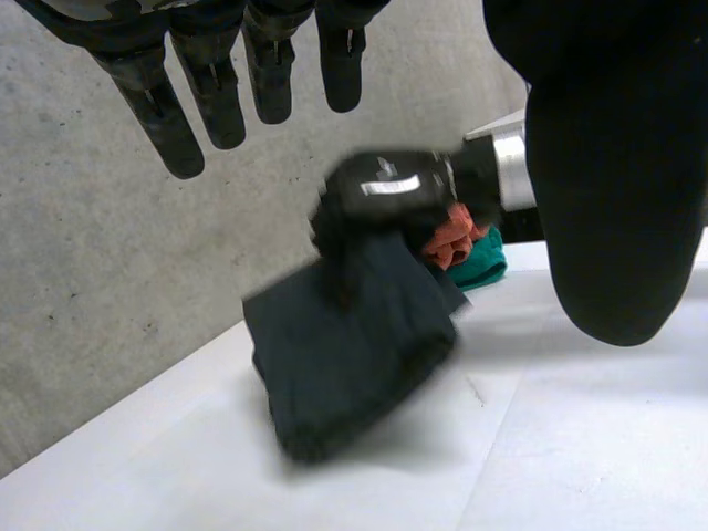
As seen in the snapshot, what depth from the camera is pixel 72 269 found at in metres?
0.600

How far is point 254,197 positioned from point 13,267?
1.381 feet

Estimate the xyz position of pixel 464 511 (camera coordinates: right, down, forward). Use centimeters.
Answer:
(7.3, 16.2, 28.8)

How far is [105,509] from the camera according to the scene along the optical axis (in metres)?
0.403

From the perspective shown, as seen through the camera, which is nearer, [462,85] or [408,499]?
[408,499]

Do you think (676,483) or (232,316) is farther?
(232,316)

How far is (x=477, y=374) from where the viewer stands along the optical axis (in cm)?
43.1

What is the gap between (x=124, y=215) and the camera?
66.1cm

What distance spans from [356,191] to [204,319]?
1.673 ft

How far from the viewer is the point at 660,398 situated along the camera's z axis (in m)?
0.329

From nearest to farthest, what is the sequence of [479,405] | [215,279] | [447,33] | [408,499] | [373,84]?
[408,499], [479,405], [215,279], [373,84], [447,33]

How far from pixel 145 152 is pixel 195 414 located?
1.400 feet

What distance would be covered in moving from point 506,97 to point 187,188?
1955mm

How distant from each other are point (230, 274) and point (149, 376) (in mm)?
225

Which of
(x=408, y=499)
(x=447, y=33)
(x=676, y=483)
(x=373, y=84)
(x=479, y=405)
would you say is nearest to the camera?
(x=676, y=483)

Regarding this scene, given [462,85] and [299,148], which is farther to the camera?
[462,85]

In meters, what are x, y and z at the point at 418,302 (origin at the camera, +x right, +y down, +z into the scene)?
(0.047, 0.025, 0.325)

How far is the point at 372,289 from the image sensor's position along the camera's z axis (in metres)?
0.344

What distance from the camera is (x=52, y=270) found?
581 millimetres

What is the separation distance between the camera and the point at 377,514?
0.307 metres

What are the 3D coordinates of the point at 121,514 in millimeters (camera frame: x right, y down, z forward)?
(-210, 221, 387)

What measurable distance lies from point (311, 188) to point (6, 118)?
0.568 m

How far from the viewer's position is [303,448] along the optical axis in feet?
1.200
